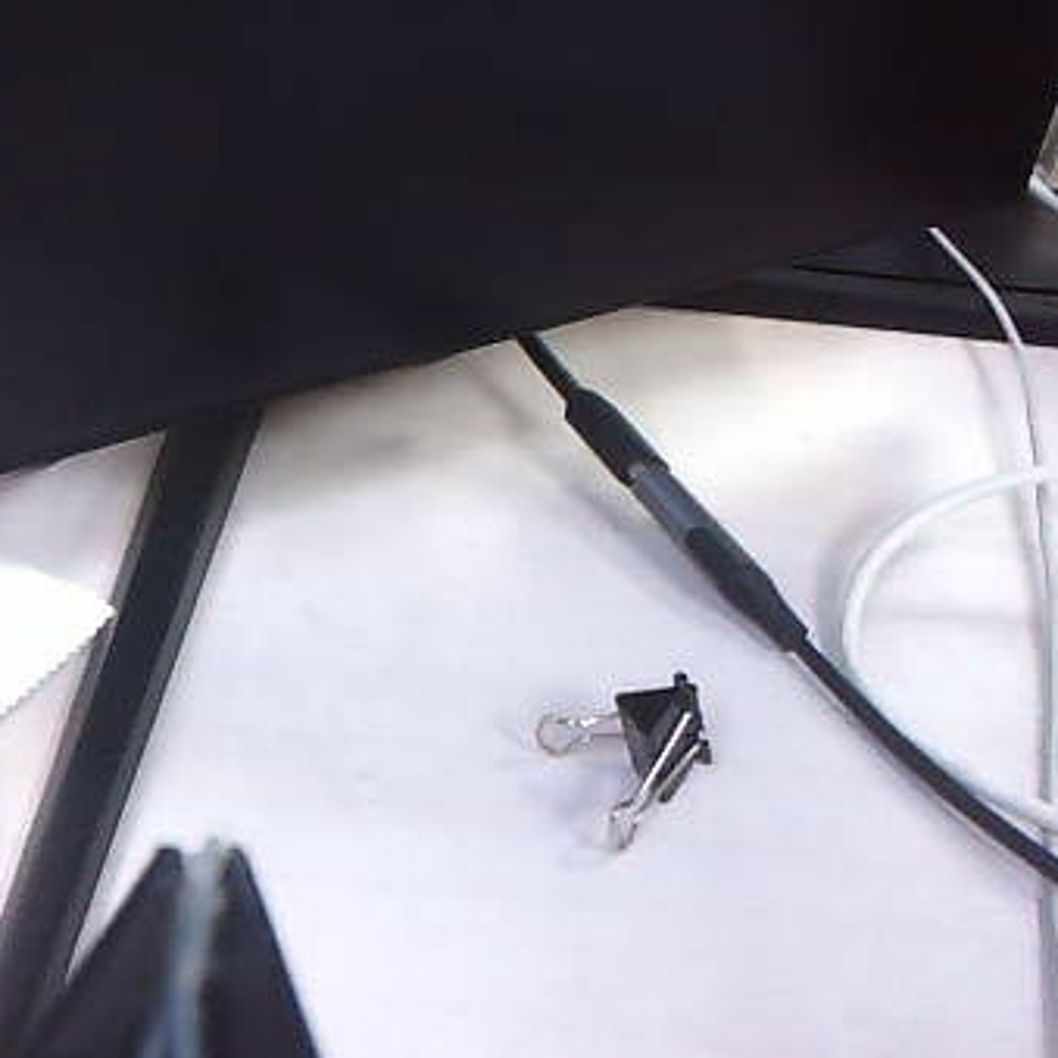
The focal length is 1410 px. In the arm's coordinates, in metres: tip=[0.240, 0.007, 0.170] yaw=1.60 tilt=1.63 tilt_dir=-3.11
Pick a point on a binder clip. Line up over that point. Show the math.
Binder clip: pixel (663, 728)
Where the gripper would land: below the picture
Offset right in the picture ≈ 0.085 m
Offset up in the picture ≈ 0.164 m
Picture right, in the arm's axes = (cos(yaw), sin(yaw)) = (cos(1.60), sin(1.60)) = (-0.029, 1.000)
Picture up, in the arm's axes = (-sin(yaw), cos(yaw)) = (-1.000, -0.029)
Move = offset right × picture right + offset up × picture up = 0.085 × (-0.029, 1.000) + 0.164 × (-1.000, -0.029) = (-0.166, 0.080) m
Goal = tip + move = (0.240, 0.007) + (-0.166, 0.080) = (0.074, 0.087) m
Length of the move = √((-0.166)² + 0.080²) = 0.184 m
Already lined up (within 0.02 m)? 0.184 ≥ 0.02, so no
